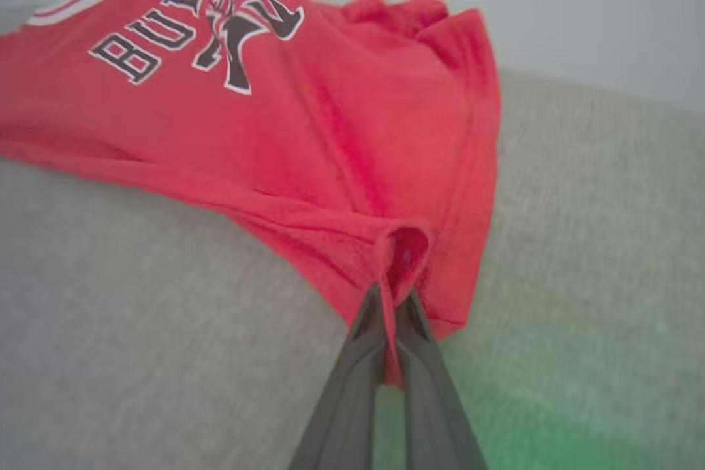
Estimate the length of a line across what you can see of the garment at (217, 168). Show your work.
Physical span ~ 22.4 cm
Endpoints: (55, 168), (495, 168)
Apparent span = 495 - 55 = 440 px
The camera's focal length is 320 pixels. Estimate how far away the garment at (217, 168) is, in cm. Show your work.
Distance from the camera = focal length * physical span / apparent span = 320 * 22.4 / 440 = 16.3 cm
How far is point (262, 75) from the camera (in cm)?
17.6
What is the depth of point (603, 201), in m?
0.14
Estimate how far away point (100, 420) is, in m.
0.11
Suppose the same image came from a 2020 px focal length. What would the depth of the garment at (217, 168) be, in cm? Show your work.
Distance from the camera = focal length * physical span / apparent span = 2020 * 22.4 / 440 = 102.8 cm
